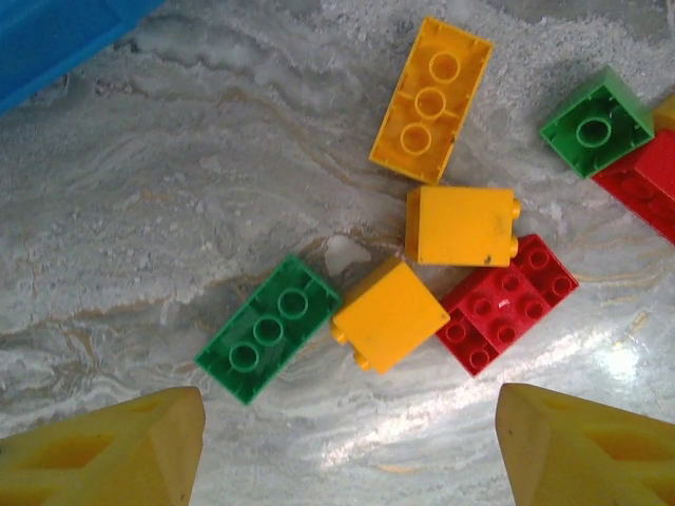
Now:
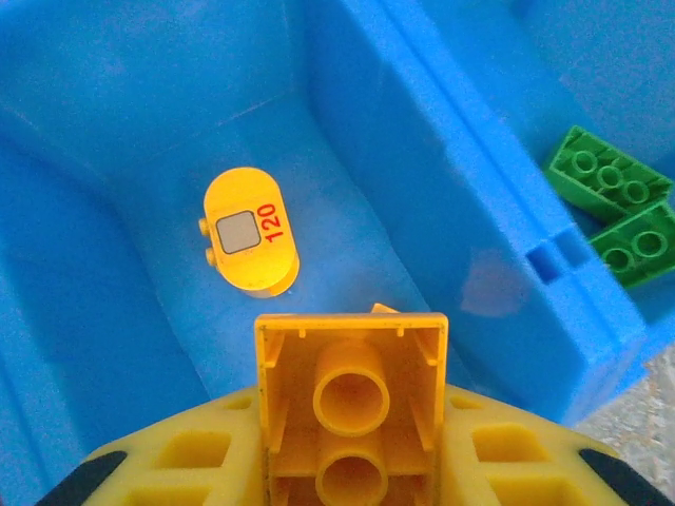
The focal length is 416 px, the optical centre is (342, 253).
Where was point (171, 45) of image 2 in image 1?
out of view
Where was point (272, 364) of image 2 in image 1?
moved
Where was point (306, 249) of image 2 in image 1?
out of view
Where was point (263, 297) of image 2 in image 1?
out of view
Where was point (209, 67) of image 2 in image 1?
out of view
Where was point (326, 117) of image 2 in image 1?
out of view
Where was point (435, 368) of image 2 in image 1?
moved
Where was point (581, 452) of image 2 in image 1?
on the gripper
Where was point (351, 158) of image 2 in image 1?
out of view
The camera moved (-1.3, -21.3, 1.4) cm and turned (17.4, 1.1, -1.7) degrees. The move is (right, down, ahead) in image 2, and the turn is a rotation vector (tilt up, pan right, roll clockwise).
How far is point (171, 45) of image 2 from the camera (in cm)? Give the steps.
Same point in image 1: out of view, so can't triangulate
Estimated depth ~ 18.0 cm
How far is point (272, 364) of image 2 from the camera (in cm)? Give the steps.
Same point in image 1: it moved, so can't triangulate
Estimated depth ~ 7.3 cm
